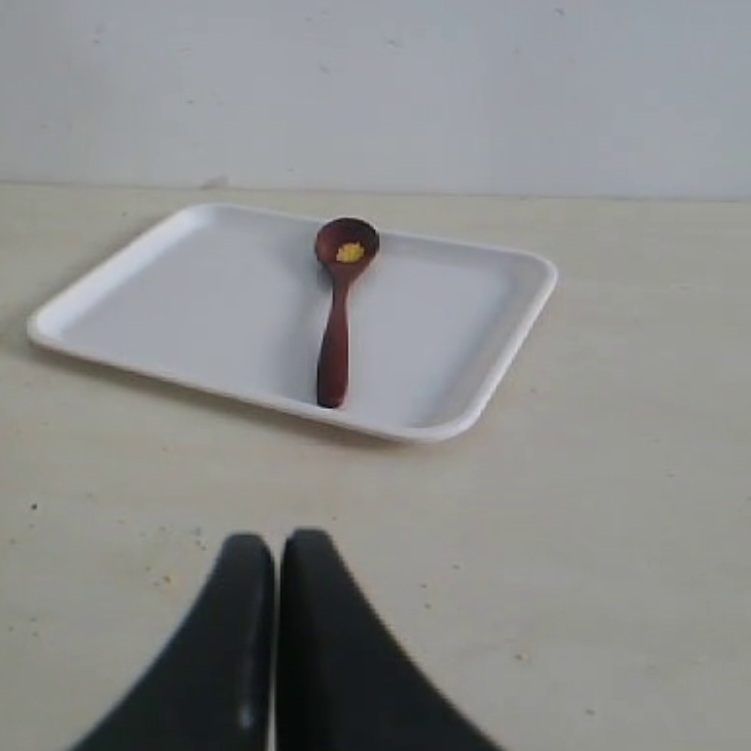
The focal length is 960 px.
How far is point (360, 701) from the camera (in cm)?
7.9
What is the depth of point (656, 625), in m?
0.346
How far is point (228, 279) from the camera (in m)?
0.586
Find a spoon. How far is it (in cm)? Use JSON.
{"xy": [349, 244], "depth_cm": 59.3}
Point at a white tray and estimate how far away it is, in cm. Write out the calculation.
Location: (214, 302)
Opposite edges: (73, 284), (515, 354)
Apparent size = √((515 - 73)² + (354 - 284)²) = 448 px
Actual size ≈ 26.0 cm
Depth = focal length · actual size / apparent size = 960 · 26.0 / 448 = 55.7 cm
